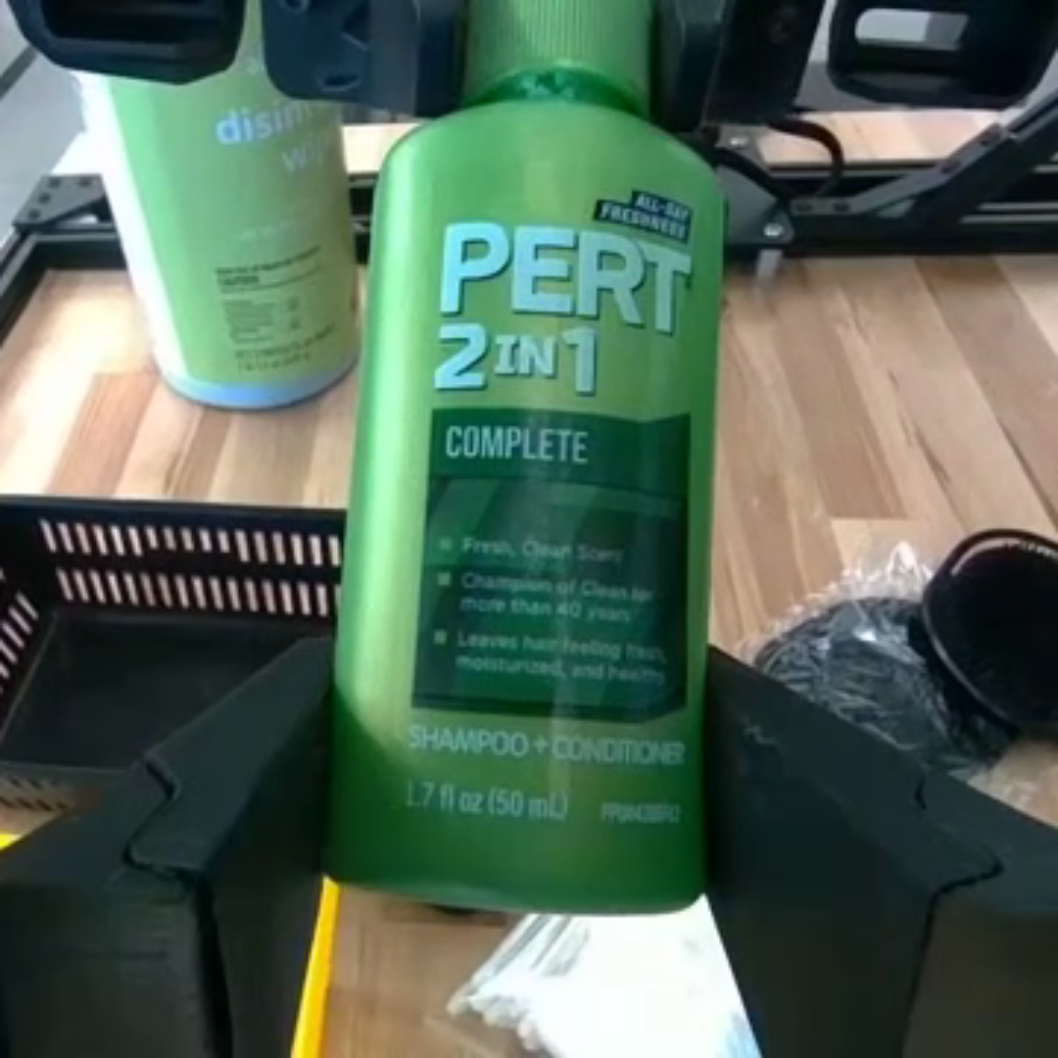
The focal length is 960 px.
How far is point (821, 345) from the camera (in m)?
0.474
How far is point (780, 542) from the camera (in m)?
0.387
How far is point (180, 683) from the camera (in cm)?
35.8
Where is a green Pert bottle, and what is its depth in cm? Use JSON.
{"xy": [521, 630], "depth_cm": 8.6}
